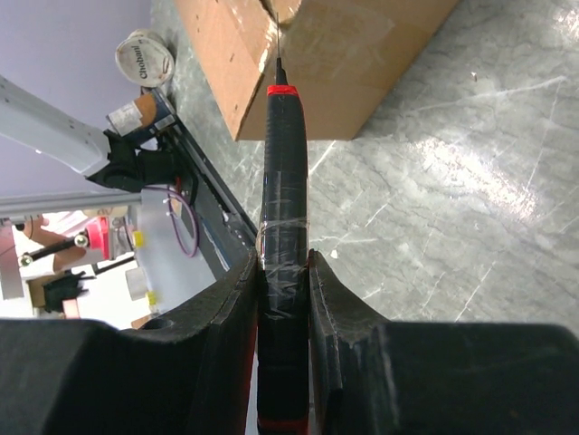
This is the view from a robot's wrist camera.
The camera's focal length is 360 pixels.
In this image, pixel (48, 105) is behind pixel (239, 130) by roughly twenty-five centimetres.
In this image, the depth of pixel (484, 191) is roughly twenty-one centimetres.
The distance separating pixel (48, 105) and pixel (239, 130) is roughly forty centimetres.
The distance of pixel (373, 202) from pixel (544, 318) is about thirteen centimetres.
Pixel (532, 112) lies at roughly eighteen centimetres from the camera.
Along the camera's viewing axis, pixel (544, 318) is nineteen centimetres out.
